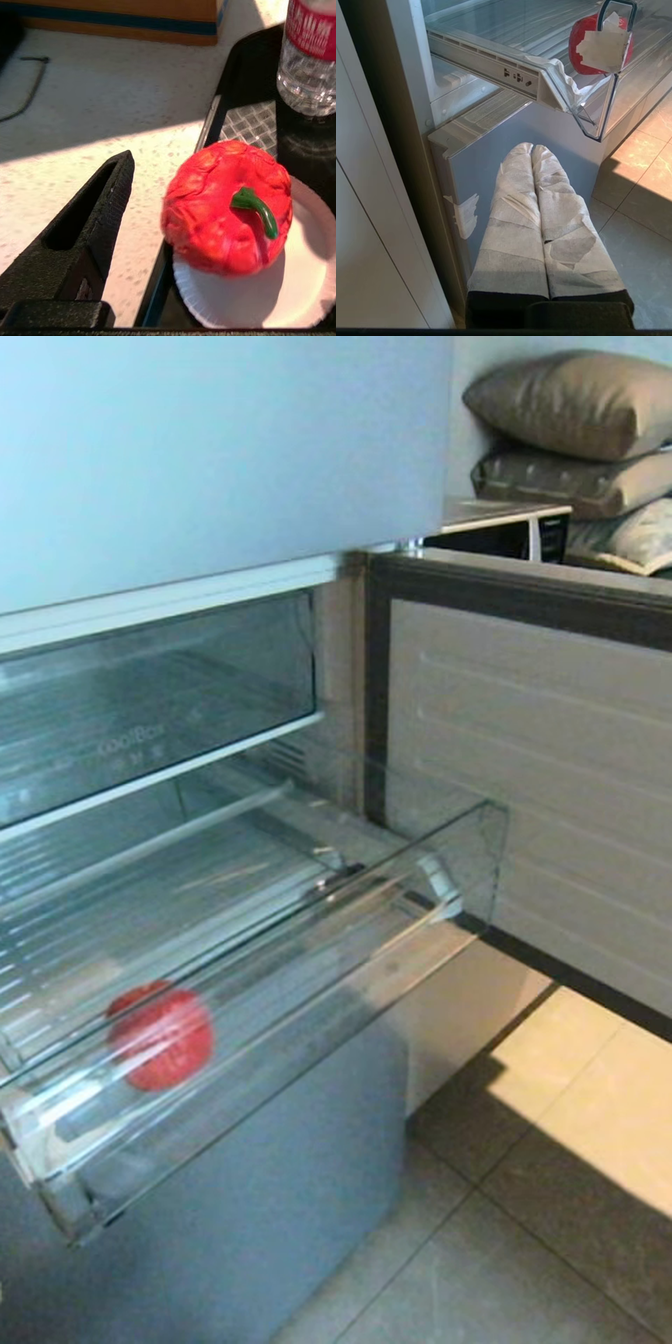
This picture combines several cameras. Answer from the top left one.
Depth-wise, the black tray at [243, 60] or the spot at [327, 290]: which comes first?
A: the black tray at [243, 60] B: the spot at [327, 290]
B: the spot at [327, 290]
Quick one: depth of the red pepper at [227, 207]?
A: 8 centimeters B: 15 centimeters
B: 15 centimeters
The black tray at [243, 60] is how far from the red pepper at [227, 207]?
A: 9 centimeters B: 19 centimeters C: 80 centimeters D: 39 centimeters
B: 19 centimeters
i need the depth for the spot at [138, 90]
A: 30 centimeters B: 117 centimeters C: 59 centimeters
A: 30 centimeters
need distance the spot at [146, 307] to the spot at [287, 282]
A: 9 centimeters B: 16 centimeters
A: 9 centimeters
